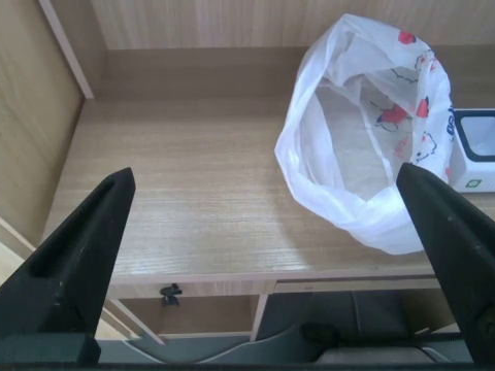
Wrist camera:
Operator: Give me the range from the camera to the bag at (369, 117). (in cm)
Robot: about 57 cm
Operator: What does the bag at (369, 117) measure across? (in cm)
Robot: about 22 cm
